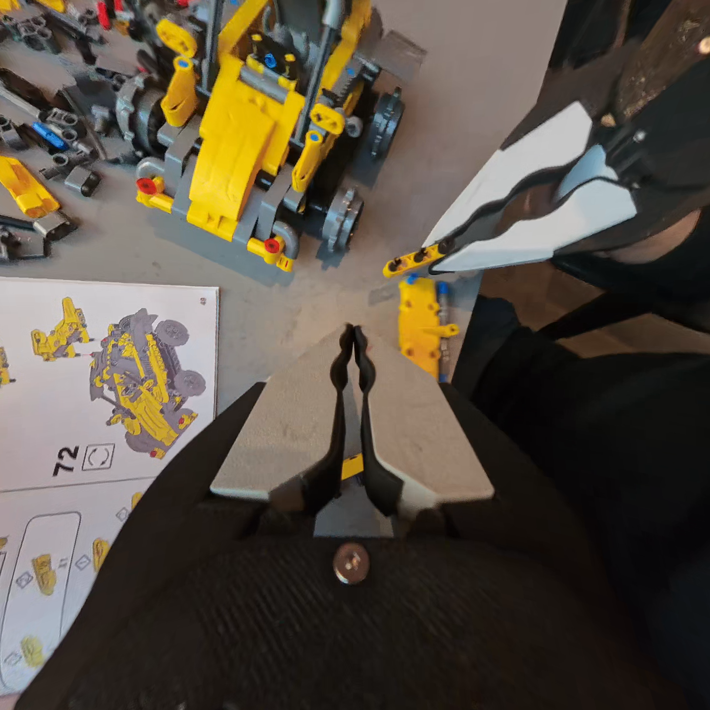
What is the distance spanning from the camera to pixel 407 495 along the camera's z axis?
6.7 cm

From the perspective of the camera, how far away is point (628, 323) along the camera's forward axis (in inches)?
46.55

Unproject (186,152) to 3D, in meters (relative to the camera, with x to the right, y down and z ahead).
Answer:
(-0.082, -0.098, 0.144)

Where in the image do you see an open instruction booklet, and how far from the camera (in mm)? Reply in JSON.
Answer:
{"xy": [107, 384], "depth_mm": 150}

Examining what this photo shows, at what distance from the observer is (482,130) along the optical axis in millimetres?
248

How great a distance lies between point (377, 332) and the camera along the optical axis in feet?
0.632

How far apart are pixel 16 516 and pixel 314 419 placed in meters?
0.147

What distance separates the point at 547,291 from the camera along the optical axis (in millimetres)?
1122

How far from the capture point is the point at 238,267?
0.586 ft

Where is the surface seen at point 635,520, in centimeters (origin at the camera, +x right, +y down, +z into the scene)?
(16.4, 9.7, 17.4)

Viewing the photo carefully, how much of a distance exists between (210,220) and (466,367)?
0.825 feet

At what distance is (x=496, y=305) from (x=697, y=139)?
0.198 m

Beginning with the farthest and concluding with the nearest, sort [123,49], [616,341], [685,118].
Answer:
[616,341], [123,49], [685,118]

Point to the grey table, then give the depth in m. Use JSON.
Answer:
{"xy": [292, 326], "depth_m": 0.180}

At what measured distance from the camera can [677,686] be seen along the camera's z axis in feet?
0.477

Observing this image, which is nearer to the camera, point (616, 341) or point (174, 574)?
point (174, 574)

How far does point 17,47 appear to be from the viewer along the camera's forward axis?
171mm

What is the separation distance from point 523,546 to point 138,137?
231mm
